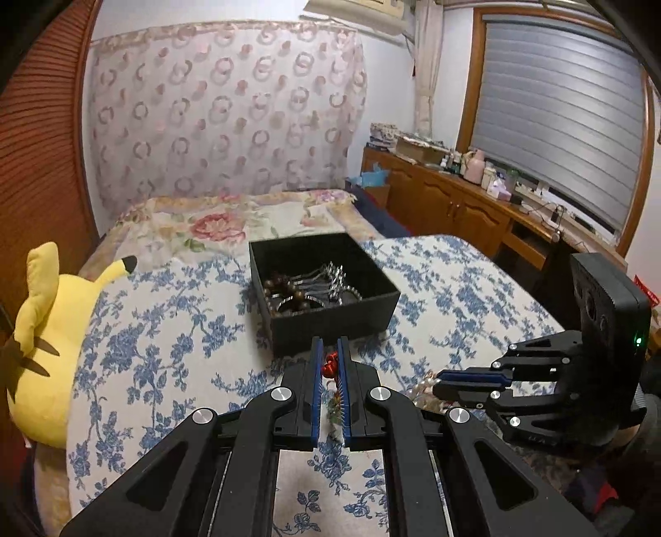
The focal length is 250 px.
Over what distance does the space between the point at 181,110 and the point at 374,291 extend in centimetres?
200.6

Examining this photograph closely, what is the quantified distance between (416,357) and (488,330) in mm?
131

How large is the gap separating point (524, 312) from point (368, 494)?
0.369 metres

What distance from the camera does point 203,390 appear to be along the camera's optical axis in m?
0.190

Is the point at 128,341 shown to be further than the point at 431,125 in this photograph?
No

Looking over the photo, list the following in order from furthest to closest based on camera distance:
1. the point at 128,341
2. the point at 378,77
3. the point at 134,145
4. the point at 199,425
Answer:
the point at 378,77, the point at 134,145, the point at 128,341, the point at 199,425

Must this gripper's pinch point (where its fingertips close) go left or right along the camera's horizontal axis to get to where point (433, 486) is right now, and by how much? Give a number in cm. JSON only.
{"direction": "right", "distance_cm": 2.4}

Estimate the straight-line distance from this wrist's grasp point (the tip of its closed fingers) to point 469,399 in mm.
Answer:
108

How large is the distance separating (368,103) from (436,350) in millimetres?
2354

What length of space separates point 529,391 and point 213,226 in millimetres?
1165

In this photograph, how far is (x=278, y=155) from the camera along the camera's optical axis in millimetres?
1890

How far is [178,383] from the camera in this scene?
0.621ft

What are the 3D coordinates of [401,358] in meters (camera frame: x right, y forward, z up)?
(0.073, 0.246, -0.080)

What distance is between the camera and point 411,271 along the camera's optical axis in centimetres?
38.0

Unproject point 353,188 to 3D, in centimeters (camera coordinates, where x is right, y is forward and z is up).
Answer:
(15.6, 159.9, 61.1)

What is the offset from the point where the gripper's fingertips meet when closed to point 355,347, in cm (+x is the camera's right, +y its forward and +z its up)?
(2.6, 12.3, -3.3)

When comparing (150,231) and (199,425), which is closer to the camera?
(199,425)

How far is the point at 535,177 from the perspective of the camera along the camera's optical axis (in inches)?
47.65

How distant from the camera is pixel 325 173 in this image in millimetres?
2130

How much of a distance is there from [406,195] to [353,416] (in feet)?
6.391

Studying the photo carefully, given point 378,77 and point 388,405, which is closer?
point 388,405

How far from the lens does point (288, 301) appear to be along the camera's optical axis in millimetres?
278

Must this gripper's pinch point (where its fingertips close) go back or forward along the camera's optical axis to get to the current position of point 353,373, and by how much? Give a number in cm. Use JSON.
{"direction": "back", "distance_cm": 3.9}

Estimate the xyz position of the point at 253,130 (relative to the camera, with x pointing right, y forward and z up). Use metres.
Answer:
(-0.602, 1.677, 1.182)

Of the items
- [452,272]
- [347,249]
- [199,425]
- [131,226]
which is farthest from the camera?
[131,226]

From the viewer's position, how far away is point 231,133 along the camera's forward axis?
5.308 ft

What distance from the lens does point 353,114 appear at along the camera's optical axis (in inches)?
73.61
